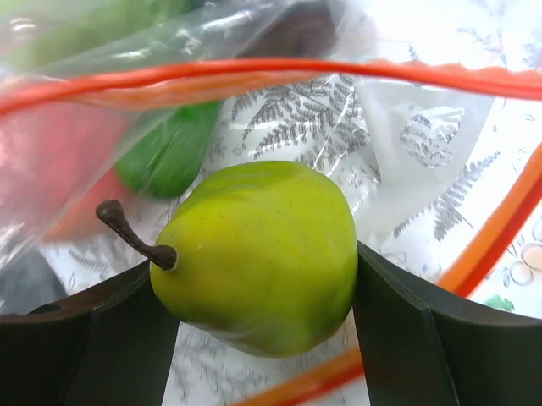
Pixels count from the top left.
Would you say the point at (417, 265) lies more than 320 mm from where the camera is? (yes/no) No.
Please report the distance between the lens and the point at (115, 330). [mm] ~79 mm.
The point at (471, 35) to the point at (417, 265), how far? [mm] ~115 mm.
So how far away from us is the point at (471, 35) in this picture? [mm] ~160 mm.
